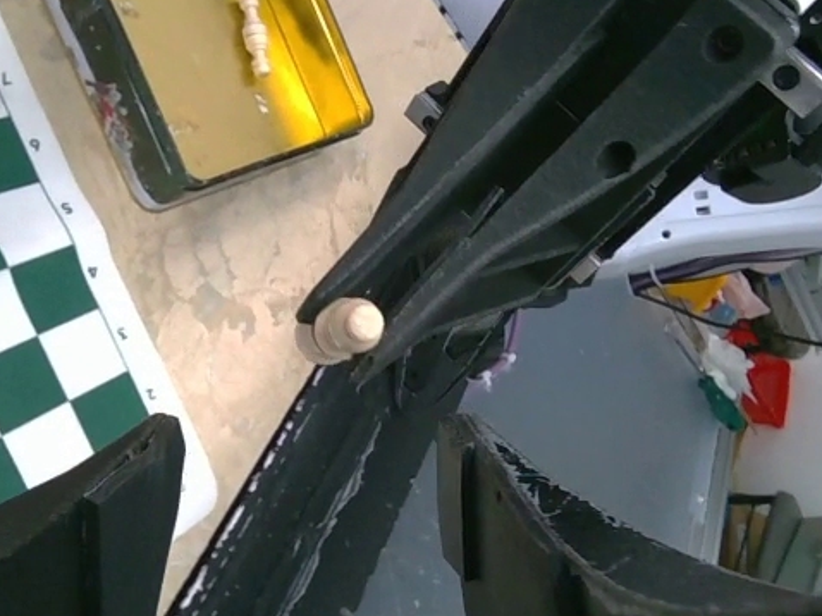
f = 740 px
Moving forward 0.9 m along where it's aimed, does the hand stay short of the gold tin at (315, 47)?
No.

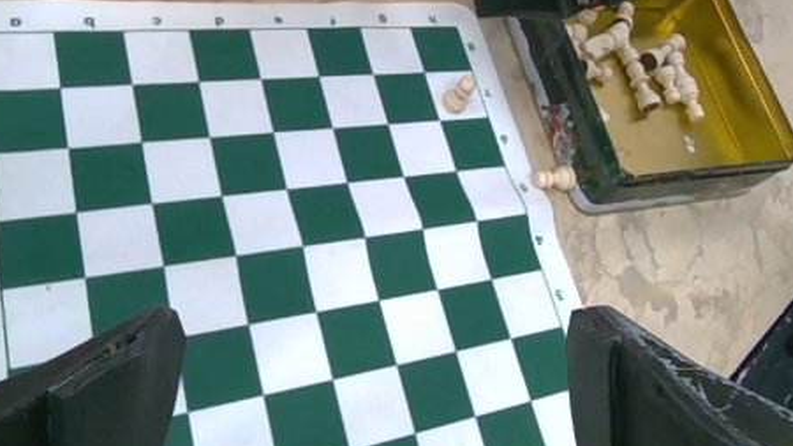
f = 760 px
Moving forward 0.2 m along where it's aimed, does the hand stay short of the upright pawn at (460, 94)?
Yes.

